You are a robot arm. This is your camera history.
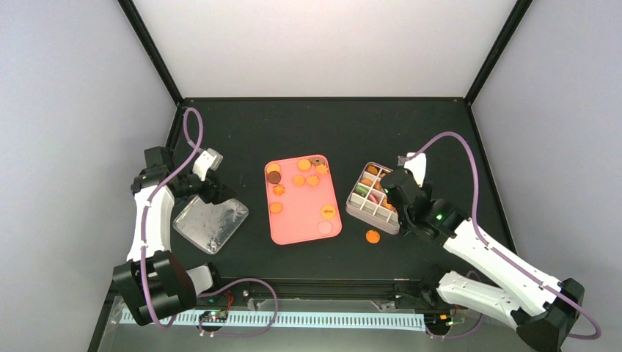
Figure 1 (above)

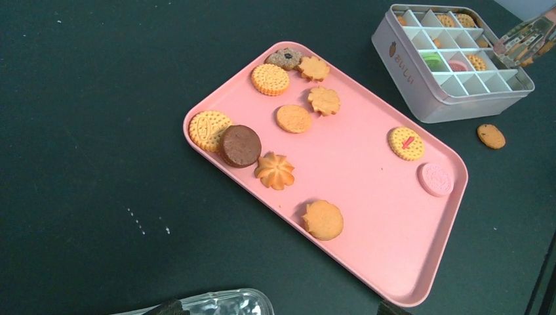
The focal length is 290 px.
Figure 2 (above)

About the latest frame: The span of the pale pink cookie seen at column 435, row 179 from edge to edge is 45 millimeters.
